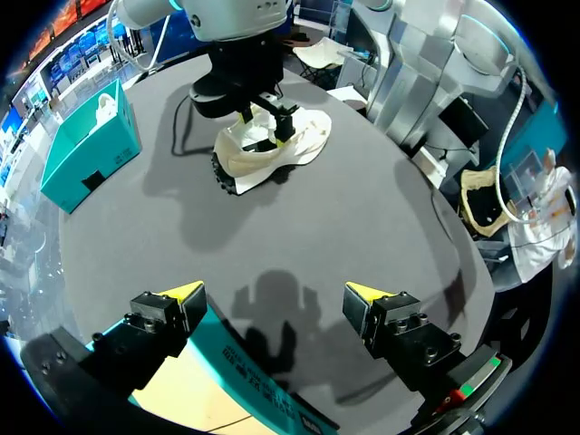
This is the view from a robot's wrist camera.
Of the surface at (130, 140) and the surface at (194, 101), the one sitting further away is the surface at (130, 140).
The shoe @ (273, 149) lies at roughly 0.31 m from the camera.
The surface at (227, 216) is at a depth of 0.33 m.
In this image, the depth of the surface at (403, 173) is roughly 0.43 m.
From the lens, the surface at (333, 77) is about 1.74 m away.
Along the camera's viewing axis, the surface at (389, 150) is 0.46 m out.
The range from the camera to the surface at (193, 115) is 0.44 m.
